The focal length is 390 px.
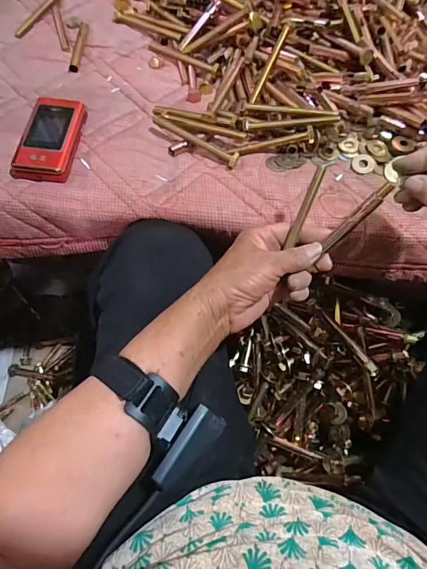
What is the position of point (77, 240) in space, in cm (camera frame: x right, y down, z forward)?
(-15.7, -5.0, 45.0)

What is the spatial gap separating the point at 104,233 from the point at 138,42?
0.277 metres

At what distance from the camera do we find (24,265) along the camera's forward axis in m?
0.881

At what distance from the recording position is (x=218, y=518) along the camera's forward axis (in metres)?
0.309

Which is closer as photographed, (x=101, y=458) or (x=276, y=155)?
(x=101, y=458)

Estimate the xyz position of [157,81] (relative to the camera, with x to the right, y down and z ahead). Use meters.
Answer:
(-0.071, -0.257, 0.493)

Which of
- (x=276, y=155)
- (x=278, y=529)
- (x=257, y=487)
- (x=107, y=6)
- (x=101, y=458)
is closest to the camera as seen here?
(x=101, y=458)

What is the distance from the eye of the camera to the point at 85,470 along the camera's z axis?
0.261 metres

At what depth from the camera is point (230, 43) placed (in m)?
0.492

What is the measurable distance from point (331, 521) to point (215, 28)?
54.8cm

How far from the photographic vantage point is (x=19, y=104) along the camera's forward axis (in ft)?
1.524

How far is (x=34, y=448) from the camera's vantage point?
0.259 meters

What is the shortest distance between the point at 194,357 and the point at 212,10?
429 mm

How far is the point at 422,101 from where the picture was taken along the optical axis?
1.466ft

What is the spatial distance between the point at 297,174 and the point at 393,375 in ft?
0.894

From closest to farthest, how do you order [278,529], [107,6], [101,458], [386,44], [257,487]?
[101,458]
[278,529]
[257,487]
[386,44]
[107,6]

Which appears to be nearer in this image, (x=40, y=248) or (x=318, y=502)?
(x=318, y=502)

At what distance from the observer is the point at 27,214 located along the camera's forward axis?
16.47 inches

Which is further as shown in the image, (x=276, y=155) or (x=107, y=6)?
(x=107, y=6)

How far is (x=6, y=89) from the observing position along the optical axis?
1.562 ft

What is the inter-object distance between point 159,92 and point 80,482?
1.429 ft

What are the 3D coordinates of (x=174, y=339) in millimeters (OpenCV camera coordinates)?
(-31, 45, 314)

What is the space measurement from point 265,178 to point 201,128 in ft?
0.309
